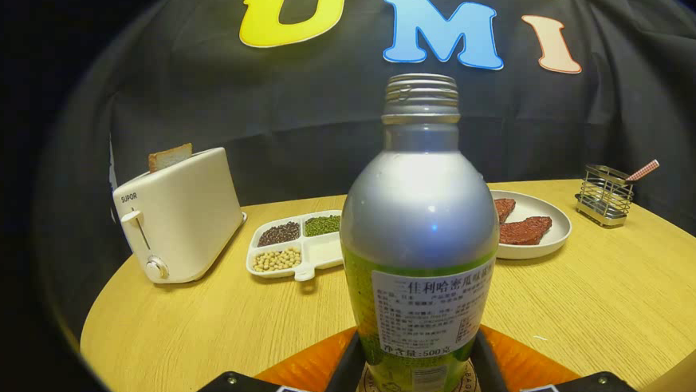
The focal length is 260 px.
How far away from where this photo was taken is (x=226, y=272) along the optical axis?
30.0cm

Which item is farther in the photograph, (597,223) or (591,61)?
(591,61)

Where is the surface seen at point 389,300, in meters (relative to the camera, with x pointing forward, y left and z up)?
(0.082, -0.013, -0.041)

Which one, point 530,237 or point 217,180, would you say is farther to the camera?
point 217,180

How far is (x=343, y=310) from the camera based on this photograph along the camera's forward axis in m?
0.216

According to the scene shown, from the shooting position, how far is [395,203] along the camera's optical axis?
7.7 cm

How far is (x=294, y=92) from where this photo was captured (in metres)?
0.541

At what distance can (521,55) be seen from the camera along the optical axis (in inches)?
20.35

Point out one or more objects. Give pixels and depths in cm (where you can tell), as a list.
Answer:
- uncapped silver bottle (421, 251): 7.2 cm
- white toaster (176, 217)
- wooden table (620, 299): 12.9 cm
- wire holder (606, 195)

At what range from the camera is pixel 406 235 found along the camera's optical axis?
74 mm

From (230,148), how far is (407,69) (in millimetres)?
448

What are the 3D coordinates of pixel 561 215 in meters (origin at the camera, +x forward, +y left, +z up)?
(0.278, -0.296, -0.023)

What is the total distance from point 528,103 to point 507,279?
2.051 ft

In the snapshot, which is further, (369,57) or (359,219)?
(369,57)

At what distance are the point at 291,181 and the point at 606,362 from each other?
63.0cm

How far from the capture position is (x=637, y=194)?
41.7 cm

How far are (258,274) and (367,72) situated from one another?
0.509 metres

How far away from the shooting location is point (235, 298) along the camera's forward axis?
0.814 ft
